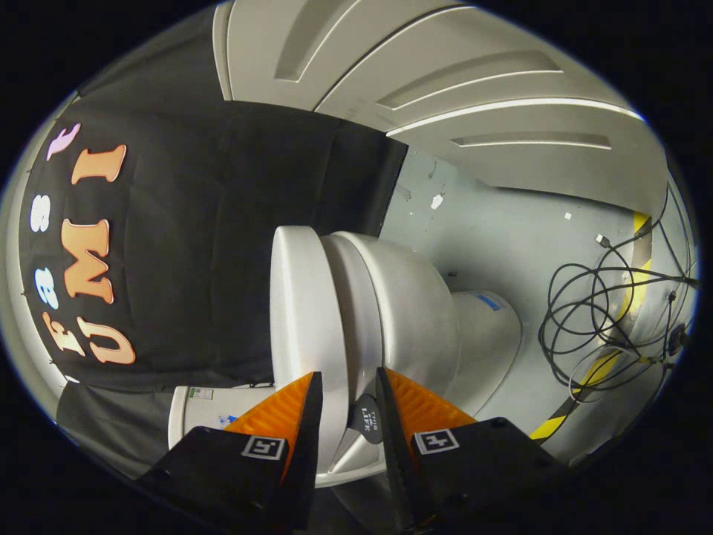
In three-dimensional space, how far apart are the spot at <347, 162> and the spot at <275, 154>, in centimetres? Format: JSON
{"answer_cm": 26.2}

What's the distance to the spot at <254, 253> from the camera position, in centimetres? Format: JSON
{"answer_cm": 84.4}

From where this photo was taken, how far away is the spot at <299, 189>, in centimetres? Format: JSON
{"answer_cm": 80.6}

From the camera, how far is the spot at <325, 143>, in centimetres? Format: JSON
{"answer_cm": 76.3}

Of the two, the spot at <320, 358> and the spot at <513, 174>, which is closest to the camera? Format: JSON
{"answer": "spot at <320, 358>"}

Camera distance of the spot at <275, 154>, in centimetres? Format: JSON
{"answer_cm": 72.0}

